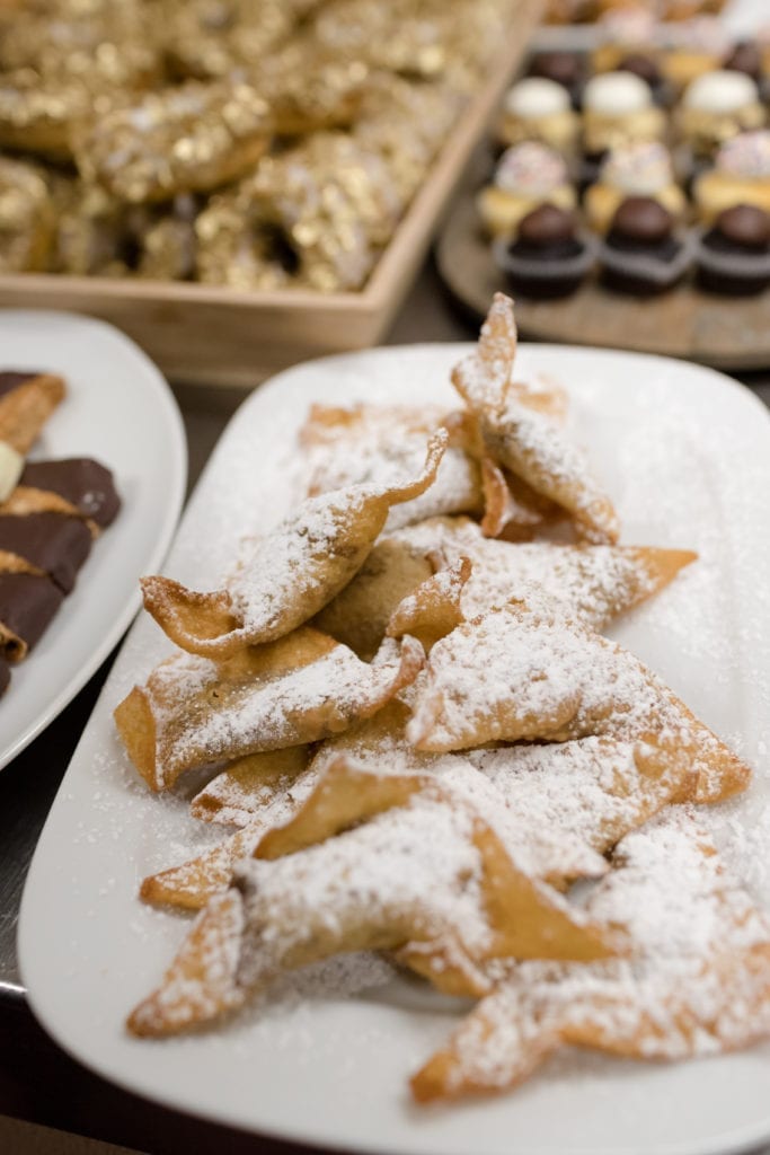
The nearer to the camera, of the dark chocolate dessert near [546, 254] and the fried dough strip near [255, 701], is the fried dough strip.
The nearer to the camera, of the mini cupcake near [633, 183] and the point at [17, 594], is the point at [17, 594].
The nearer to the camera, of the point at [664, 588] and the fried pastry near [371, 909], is the fried pastry near [371, 909].
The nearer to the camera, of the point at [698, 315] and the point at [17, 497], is the point at [17, 497].
